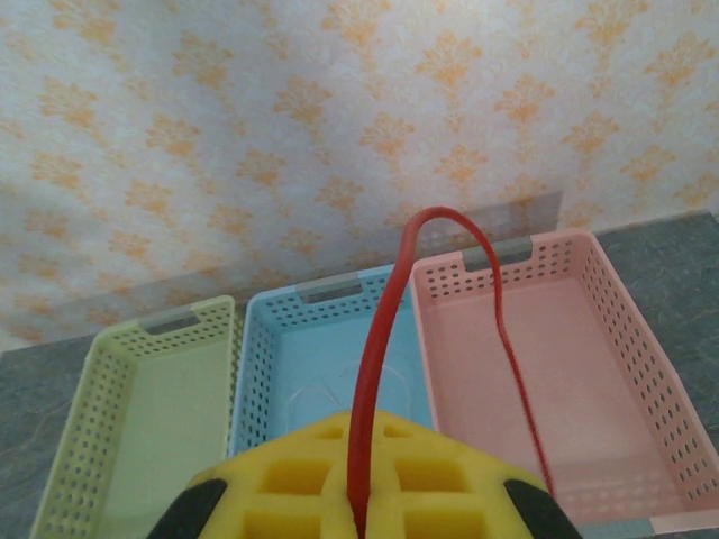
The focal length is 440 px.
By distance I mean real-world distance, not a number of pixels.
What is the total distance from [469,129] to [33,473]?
705 millimetres

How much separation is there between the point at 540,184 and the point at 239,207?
363mm

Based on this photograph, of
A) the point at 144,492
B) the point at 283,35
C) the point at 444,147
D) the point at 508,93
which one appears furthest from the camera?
the point at 144,492

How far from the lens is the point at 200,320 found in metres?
0.59

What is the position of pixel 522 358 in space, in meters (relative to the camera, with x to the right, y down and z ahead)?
(0.182, 0.106, 0.500)

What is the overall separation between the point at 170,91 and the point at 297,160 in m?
0.14

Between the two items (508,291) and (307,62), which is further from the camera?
(508,291)

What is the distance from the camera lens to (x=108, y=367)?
588 millimetres

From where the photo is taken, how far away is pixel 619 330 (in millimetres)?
453

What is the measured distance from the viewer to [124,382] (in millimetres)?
607

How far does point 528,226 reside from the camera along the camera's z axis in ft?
1.89

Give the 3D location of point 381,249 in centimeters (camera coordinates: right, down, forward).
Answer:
(2.4, -2.2, 59.9)

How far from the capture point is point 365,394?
0.205 feet

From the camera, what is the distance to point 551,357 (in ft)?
1.62

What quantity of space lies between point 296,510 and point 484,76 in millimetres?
437

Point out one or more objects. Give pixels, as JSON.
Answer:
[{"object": "red cable", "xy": [376, 337]}]

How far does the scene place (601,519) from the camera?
394mm

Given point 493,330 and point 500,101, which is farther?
point 493,330
